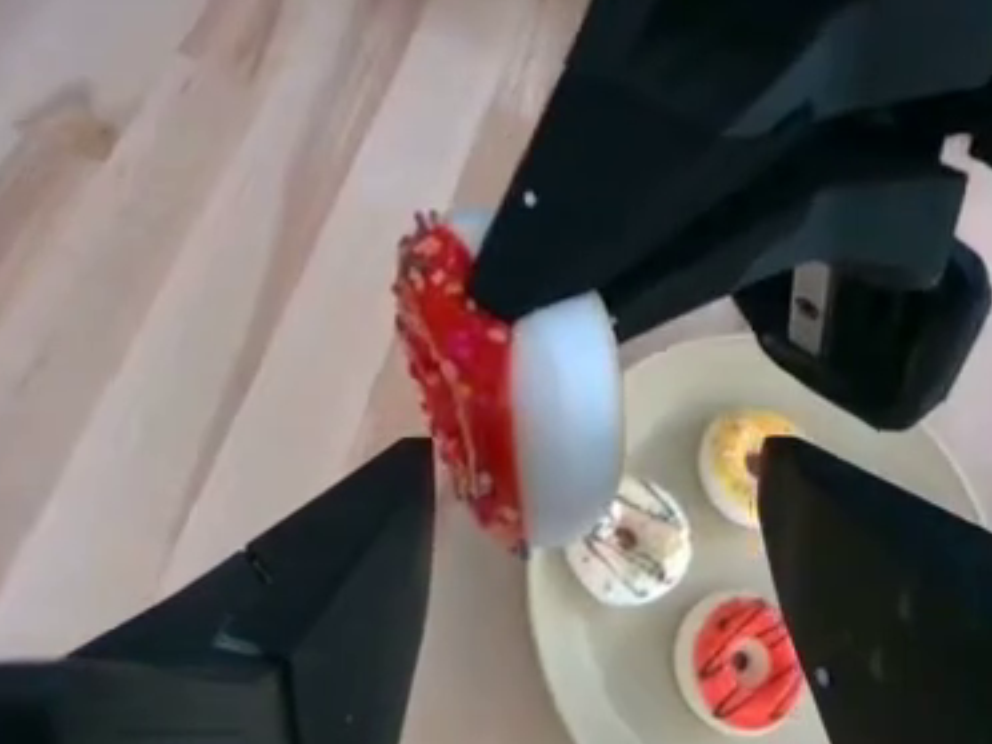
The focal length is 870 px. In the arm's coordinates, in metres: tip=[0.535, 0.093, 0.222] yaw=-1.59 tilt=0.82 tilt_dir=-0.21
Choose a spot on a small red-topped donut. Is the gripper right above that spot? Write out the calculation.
Small red-topped donut: pixel (486, 406)
Where the gripper would land: (620, 487)
Gap right in the image ≈ -0.018 m
Gap up in the image ≈ 0.007 m
Image right, in the arm's axes = (cos(yaw), sin(yaw)) = (cos(-1.59), sin(-1.59)) = (-0.019, -1.000)
Image up, in the arm's axes = (-sin(yaw), cos(yaw)) = (1.000, -0.019)
Move = gap right · image right + gap up · image up = -0.018 · (-0.019, -1.000) + 0.007 · (1.000, -0.019) = (0.007, 0.018) m
New position = tip + move = (0.535, 0.093) + (0.007, 0.018) = (0.542, 0.111) m
Length of the move = √(0.007² + 0.018²) = 0.019 m
Lined up (within 0.02 m)? 0.019 < 0.02, so yes
